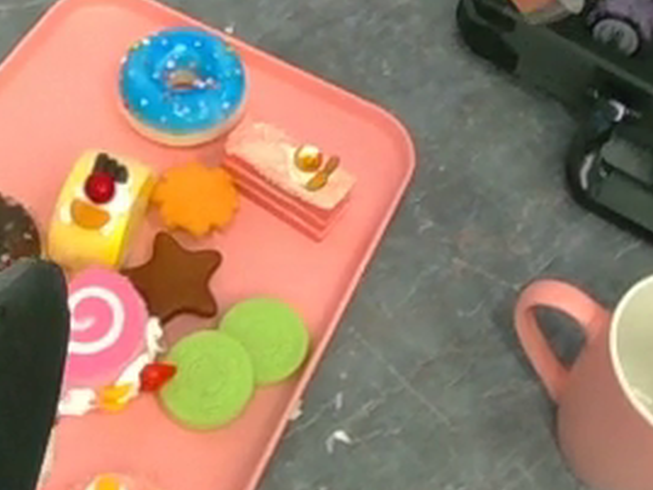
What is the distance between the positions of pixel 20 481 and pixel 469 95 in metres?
0.509

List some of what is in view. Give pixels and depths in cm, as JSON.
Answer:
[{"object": "blue donut", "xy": [185, 83], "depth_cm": 55.2}, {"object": "pink tray", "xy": [37, 112], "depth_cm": 55.7}]

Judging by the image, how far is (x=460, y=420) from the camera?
1.694 ft

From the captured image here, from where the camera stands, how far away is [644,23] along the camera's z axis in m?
0.579

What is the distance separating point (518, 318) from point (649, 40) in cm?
20.8

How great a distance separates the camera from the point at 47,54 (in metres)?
0.576

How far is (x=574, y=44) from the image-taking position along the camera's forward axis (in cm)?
57.9

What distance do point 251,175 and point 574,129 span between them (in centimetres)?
20.5

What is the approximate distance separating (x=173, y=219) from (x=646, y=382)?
0.786 feet

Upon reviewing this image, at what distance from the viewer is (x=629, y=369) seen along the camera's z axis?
0.487 meters

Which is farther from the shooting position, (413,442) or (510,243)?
(510,243)

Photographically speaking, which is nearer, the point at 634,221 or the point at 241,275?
the point at 241,275

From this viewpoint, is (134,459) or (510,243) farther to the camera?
(510,243)

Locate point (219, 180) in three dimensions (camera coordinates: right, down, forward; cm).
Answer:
(-5.4, -3.4, 53.8)

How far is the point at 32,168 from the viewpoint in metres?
0.541

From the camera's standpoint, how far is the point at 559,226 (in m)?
0.580

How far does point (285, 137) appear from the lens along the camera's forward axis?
53.6 centimetres

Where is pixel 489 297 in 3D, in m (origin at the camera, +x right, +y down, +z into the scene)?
(0.086, 0.027, 0.552)
